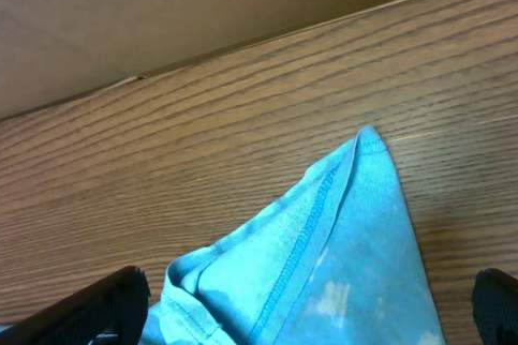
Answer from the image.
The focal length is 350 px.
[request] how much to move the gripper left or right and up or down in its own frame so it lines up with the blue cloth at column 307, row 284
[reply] To line the gripper up with the blue cloth at column 307, row 284 in its own frame, it should move 2 mm to the left and 78 mm down.
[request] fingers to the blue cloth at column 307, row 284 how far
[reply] The Euclidean distance from the gripper fingertips to the blue cloth at column 307, row 284 is 112 mm.
